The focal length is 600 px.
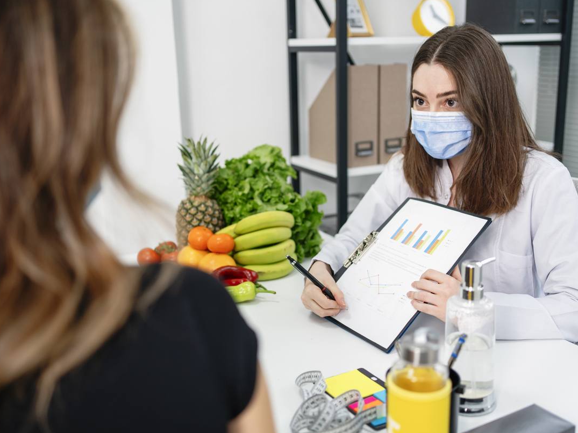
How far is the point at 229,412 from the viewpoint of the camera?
594 mm

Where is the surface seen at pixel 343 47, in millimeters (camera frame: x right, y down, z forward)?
(215, -668, 2342)

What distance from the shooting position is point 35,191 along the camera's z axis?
484 millimetres

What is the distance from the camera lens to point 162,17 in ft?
7.81

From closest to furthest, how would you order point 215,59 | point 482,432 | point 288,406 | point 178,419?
point 178,419, point 482,432, point 288,406, point 215,59

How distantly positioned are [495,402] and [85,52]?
79cm

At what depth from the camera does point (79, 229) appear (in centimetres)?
51

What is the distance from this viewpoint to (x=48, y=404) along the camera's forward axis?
1.60ft

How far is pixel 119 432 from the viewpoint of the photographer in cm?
51

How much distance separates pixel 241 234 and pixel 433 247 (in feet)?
1.90

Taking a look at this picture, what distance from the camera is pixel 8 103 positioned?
474 mm

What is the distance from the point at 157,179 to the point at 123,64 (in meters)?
1.98

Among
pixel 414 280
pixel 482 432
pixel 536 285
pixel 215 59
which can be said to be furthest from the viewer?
pixel 215 59

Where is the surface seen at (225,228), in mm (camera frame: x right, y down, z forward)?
(-182, 33, 1703)

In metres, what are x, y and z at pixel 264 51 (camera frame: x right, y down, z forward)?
(-0.11, -0.76, 2.75)

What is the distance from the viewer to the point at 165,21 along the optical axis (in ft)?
7.84

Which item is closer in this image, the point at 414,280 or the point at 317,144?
the point at 414,280

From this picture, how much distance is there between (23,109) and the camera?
48cm

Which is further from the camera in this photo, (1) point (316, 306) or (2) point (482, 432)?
(1) point (316, 306)

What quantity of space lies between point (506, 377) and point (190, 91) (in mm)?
1980

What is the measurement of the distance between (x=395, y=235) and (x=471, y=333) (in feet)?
1.52

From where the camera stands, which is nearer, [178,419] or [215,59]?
[178,419]

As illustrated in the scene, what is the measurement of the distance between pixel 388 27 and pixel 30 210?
8.83ft
